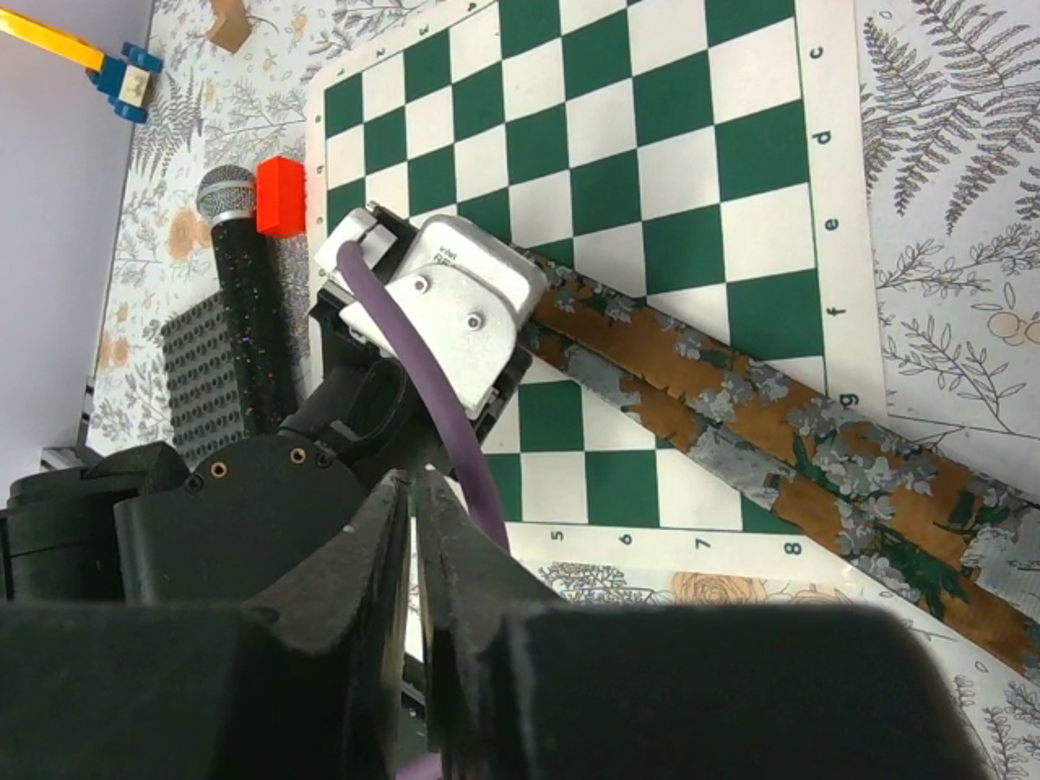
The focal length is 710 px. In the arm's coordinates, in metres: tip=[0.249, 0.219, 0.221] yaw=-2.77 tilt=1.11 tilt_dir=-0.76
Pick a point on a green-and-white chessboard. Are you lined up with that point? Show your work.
Green-and-white chessboard: at (631, 130)
Going straight down, the gripper lands at: (728, 465)
Error right in the picture ~ -0.041 m
Error up in the picture ~ 0.165 m
Picture right, in the arm's axes = (cos(yaw), sin(yaw)) = (cos(-2.77), sin(-2.77)) = (-0.932, -0.363)
Picture up, in the arm's axes = (-sin(yaw), cos(yaw)) = (0.363, -0.932)
Move = error right * picture right + error up * picture up = -0.041 * (-0.932, -0.363) + 0.165 * (0.363, -0.932) = (0.098, -0.139) m
Target = tip + move = (0.249, 0.219) + (0.098, -0.139) = (0.347, 0.080) m
Length of the move = sqrt(0.098**2 + (-0.139)**2) = 0.170 m
Lined up (within 0.02 m)? 0.170 >= 0.02, so no
